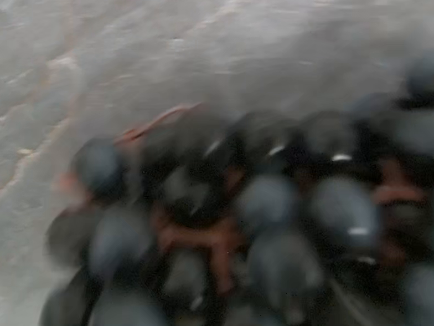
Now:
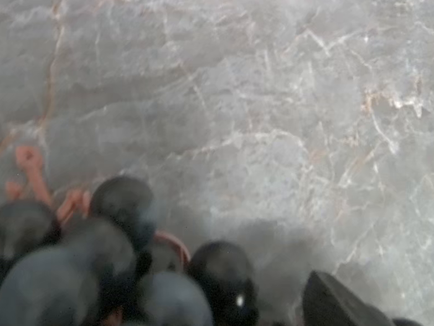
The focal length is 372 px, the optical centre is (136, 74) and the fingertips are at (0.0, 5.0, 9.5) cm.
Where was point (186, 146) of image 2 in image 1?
[183, 29]
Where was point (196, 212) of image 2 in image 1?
[208, 77]
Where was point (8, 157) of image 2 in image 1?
[54, 83]
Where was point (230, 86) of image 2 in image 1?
out of view
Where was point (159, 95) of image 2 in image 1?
out of view
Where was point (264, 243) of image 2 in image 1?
[287, 85]
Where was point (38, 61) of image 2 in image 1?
[55, 14]
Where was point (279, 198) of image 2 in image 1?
[295, 41]
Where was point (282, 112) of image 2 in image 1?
out of view
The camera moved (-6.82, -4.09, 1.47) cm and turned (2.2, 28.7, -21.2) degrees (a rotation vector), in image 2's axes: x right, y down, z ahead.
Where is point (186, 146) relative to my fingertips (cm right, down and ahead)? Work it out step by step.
In image 1: (183, 29)
Lens distortion: small
Without the rotation = (183, 29) rotated by (-2.2, -28.7, 21.2) degrees = (6, 26)
Shift in x = 6 - 186 = -180 px
Pixels from centre = 6 - 136 = -130 px
Depth = (focal length * move right - pixels from centre * move ahead) / shift = (372 * (-6.82) - (-130) * 1.47) / (-180) = (-2537.04 - (-191.1)) / (-180) = -2345.94 / (-180) = 13.0 cm
Right of the camera = (x - centre x) * depth / focal length = (186 - 136) * 13.0 / 372 = 1.7 cm
Down from the camera = (y - centre y) * depth / focal length = (146 - 74) * 13.0 / 372 = 2.5 cm
Offset = (right, down, depth) - fingertips = (1.7, 2.5, 13.0) - (0.0, 5.0, 9.5) = (1.7, -2.5, 3.5) cm
Between the fingers? no
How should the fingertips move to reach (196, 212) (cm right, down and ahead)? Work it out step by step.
In image 1: (208, 77)
Lens distortion: small
Without the rotation = (208, 77) rotated by (-2.2, -28.7, 21.2) degrees = (12, 83)
Shift in x = 12 - 196 = -184 px
Pixels from centre = 12 - 136 = -124 px
Depth = (focal length * move right - pixels from centre * move ahead) / shift = (372 * (-6.82) - (-124) * 1.47) / (-184) = (-2537.04 - (-182.28)) / (-184) = -2354.76 / (-184) = 12.8 cm
Right of the camera ≈ 2.1 cm
Down from the camera ≈ 4.4 cm
Offset = (right, down, depth) - fingertips = (2.1, 4.4, 12.8) - (0.0, 5.0, 9.5) = (2.1, -0.6, 3.3) cm
Between the fingers? no
